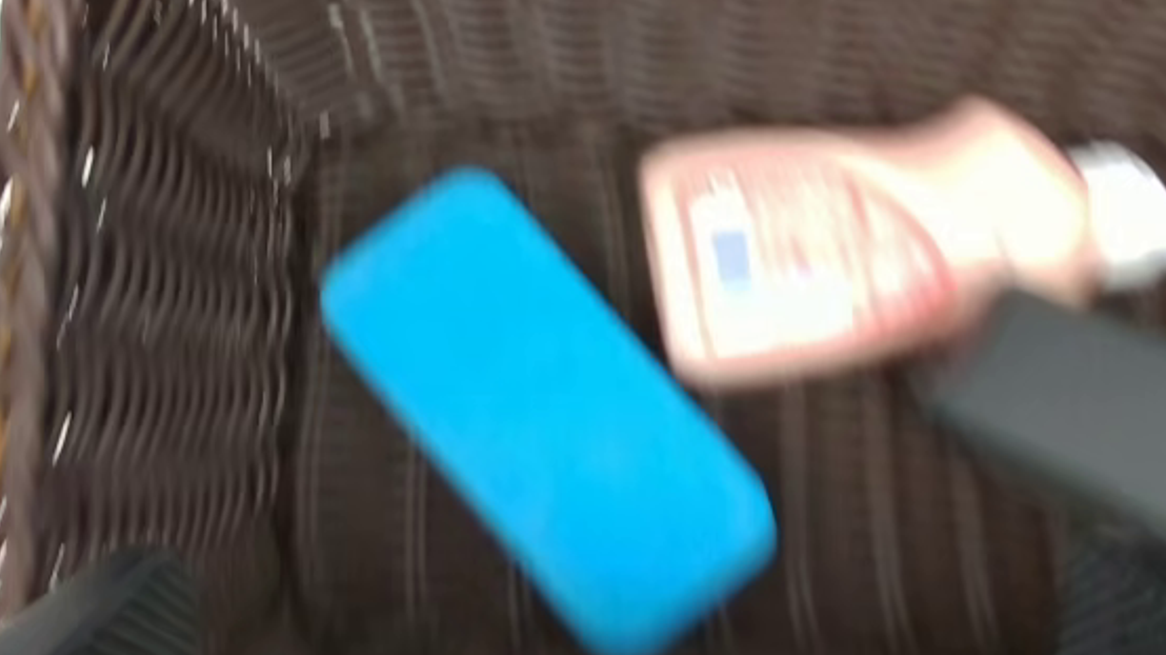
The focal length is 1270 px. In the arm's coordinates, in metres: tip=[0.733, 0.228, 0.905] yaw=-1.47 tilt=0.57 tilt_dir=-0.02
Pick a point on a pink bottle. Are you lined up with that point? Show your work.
Pink bottle: pixel (857, 247)
Spot straight below the gripper: (557, 524)
Offset right in the image: about 0.064 m
Offset up in the image: about 0.058 m
Image right, in the arm's axes = (cos(yaw), sin(yaw)) = (cos(-1.47), sin(-1.47)) = (0.101, -0.995)
Image up, in the arm's axes = (-sin(yaw), cos(yaw)) = (0.995, 0.101)
Move = offset right * image right + offset up * image up = 0.064 * (0.101, -0.995) + 0.058 * (0.995, 0.101) = (0.064, -0.058) m
New position = tip + move = (0.733, 0.228) + (0.064, -0.058) = (0.797, 0.170) m
Distance to move = sqrt(0.064^2 + (-0.058)^2) = 0.086 m
Lined up (within 0.02 m)? 0.086 >= 0.02, so no
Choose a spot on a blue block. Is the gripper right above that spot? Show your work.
Blue block: pixel (544, 415)
Spot straight below the gripper: (557, 524)
Offset right in the image: about -0.003 m
Offset up in the image: about 0.022 m
Image right, in the arm's axes = (cos(yaw), sin(yaw)) = (cos(-1.47), sin(-1.47)) = (0.101, -0.995)
Image up, in the arm's axes = (-sin(yaw), cos(yaw)) = (0.995, 0.101)
Move = offset right * image right + offset up * image up = -0.003 * (0.101, -0.995) + 0.022 * (0.995, 0.101) = (0.022, 0.005) m
New position = tip + move = (0.733, 0.228) + (0.022, 0.005) = (0.755, 0.233) m
Distance to move = sqrt(0.022^2 + 0.005^2) = 0.023 m
Lined up (within 0.02 m)? 0.023 >= 0.02, so no
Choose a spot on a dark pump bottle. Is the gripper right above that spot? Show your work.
Dark pump bottle: pixel (1110, 407)
Spot straight below the gripper: (557, 524)
Offset right in the image: about 0.097 m
Offset up in the image: about 0.021 m
Image right, in the arm's axes = (cos(yaw), sin(yaw)) = (cos(-1.47), sin(-1.47)) = (0.101, -0.995)
Image up, in the arm's axes = (-sin(yaw), cos(yaw)) = (0.995, 0.101)
Move = offset right * image right + offset up * image up = 0.097 * (0.101, -0.995) + 0.021 * (0.995, 0.101) = (0.031, -0.094) m
New position = tip + move = (0.733, 0.228) + (0.031, -0.094) = (0.764, 0.134) m
Distance to move = sqrt(0.031^2 + (-0.094)^2) = 0.099 m
Lined up (within 0.02 m)? 0.099 >= 0.02, so no
